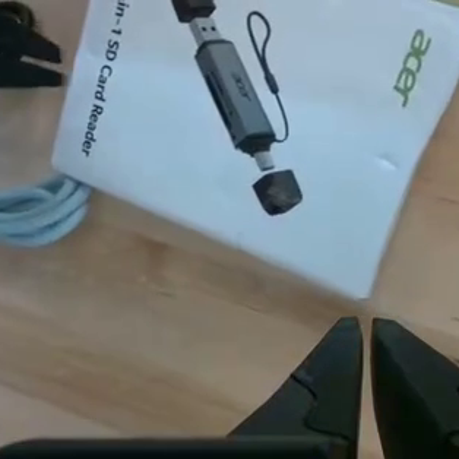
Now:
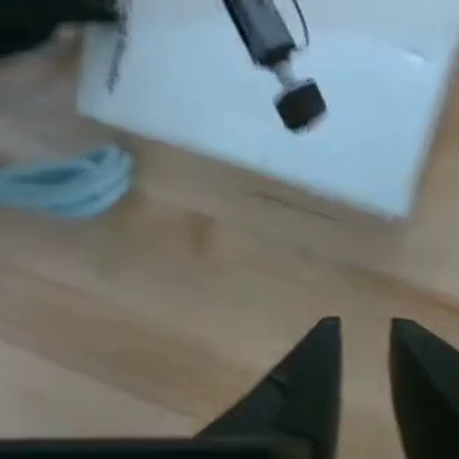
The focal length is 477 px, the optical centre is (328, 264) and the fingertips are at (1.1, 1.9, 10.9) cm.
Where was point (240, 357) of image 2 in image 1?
[200, 383]
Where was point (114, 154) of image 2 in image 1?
[70, 185]
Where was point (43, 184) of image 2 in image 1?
out of view
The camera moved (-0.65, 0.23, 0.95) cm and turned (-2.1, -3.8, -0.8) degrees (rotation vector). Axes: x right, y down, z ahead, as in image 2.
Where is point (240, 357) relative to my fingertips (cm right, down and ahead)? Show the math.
Same point in image 1: (200, 383)
Lens distortion: small
Corrected for the turn = (200, 383) rotated by (2.1, 3.8, 0.8) degrees = (233, 361)
Parallax in x = 233 − 240 = -7 px, too small to triangulate
Depth ≈ 17.2 cm
Right of the camera = (x − centre x) × depth ÷ focal length = (240 − 328) × 17.2 ÷ 477 = -3.2 cm
Down from the camera = (y − centre y) × depth ÷ focal length = (357 − 264) × 17.2 ÷ 477 = 3.4 cm
From the fingertips = (right, down, depth) − fingertips = (-3.2, 3.4, 17.2) − (1.1, 1.9, 10.9) = (-4.3, 1.5, 6.3) cm
Between the fingers? no
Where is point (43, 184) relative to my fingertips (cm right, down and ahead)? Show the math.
Same point in image 1: out of view, so can't triangulate
Depth ≈ 17.6 cm
Right of the camera = (x − centre x) × depth ÷ focal length = (43 − 328) × 17.6 ÷ 477 = -10.5 cm
Down from the camera = (y − centre y) × depth ÷ focal length = (184 − 264) × 17.6 ÷ 477 = -3.0 cm
From the fingertips = (right, down, depth) − fingertips = (-10.5, -3.0, 17.6) − (1.1, 1.9, 10.9) = (-11.6, -4.9, 6.7) cm
Between the fingers? no
